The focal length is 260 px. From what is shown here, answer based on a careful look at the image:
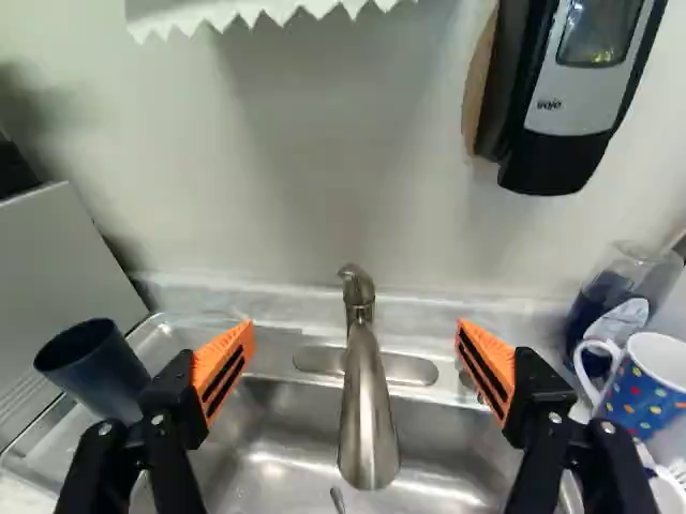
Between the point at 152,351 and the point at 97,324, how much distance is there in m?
0.227

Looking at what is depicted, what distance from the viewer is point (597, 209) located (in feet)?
1.171

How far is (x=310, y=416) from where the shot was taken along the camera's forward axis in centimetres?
47.9

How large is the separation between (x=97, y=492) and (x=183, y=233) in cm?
51.8

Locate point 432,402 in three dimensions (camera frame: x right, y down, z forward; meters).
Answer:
(0.128, 0.213, 0.410)

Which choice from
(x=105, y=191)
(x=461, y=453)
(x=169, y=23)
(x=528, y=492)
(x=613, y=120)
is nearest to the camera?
(x=528, y=492)

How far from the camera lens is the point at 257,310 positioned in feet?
1.799

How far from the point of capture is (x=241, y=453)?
0.505 meters

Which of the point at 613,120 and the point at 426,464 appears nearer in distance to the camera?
the point at 613,120

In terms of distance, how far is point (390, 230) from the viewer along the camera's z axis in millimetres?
427

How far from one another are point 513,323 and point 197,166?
60.9 cm

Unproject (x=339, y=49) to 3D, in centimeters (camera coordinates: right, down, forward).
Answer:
(-1.6, -26.6, 30.4)

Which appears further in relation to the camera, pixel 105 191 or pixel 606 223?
pixel 105 191

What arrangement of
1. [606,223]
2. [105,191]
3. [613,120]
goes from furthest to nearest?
[105,191]
[606,223]
[613,120]

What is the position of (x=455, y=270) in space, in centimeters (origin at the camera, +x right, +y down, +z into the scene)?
(18.0, 0.2, 45.1)

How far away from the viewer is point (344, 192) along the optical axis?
0.404 meters

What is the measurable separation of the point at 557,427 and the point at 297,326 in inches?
19.43

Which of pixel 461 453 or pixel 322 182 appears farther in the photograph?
pixel 461 453

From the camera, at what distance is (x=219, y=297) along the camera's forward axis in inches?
21.61

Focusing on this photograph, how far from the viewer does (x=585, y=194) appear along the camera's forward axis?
1.142ft

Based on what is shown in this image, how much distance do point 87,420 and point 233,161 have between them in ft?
1.581

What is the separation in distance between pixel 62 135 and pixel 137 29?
0.449 m

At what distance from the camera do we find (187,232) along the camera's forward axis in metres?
0.505
